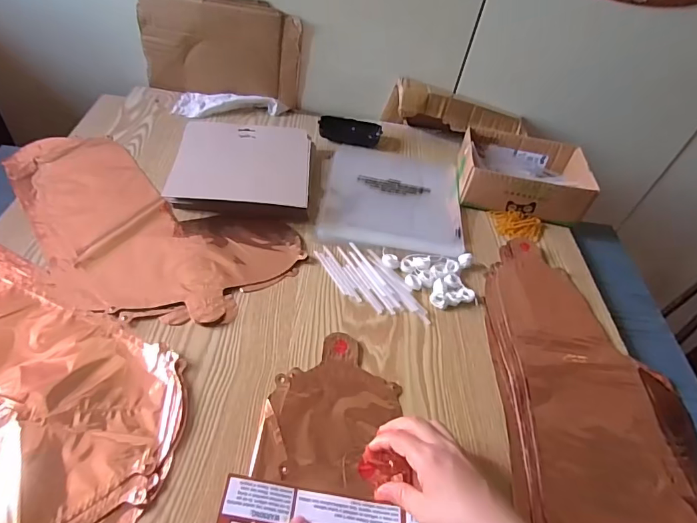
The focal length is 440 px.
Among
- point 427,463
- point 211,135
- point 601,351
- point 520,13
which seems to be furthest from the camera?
point 520,13

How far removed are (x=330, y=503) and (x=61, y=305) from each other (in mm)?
355

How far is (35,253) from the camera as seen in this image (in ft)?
1.717

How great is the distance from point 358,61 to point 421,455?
2.538 ft

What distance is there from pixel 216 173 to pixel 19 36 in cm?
68.4

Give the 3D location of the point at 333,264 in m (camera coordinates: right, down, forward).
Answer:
(-0.022, 0.002, 0.579)

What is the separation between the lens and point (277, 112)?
0.804 m

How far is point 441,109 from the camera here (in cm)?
77.8

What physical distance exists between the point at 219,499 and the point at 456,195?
1.710 feet

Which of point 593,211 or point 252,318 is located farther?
point 593,211

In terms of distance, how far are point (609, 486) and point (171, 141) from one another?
73.0 centimetres

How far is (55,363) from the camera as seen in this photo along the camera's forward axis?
1.422 feet

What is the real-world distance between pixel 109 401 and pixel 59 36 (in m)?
0.942

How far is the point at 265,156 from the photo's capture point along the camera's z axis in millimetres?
662

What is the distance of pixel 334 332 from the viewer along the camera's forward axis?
511 millimetres

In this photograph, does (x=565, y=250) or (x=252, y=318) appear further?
(x=565, y=250)

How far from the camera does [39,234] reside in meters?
0.546

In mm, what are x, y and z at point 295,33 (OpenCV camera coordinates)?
(-93, -394, 723)

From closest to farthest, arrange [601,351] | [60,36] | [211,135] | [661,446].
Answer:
[661,446], [601,351], [211,135], [60,36]

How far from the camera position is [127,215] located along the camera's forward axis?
58.5 cm

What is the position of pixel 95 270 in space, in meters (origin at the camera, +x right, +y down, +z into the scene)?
(-0.313, 0.010, 0.519)

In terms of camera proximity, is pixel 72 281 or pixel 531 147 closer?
pixel 72 281

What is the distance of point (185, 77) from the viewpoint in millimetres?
790
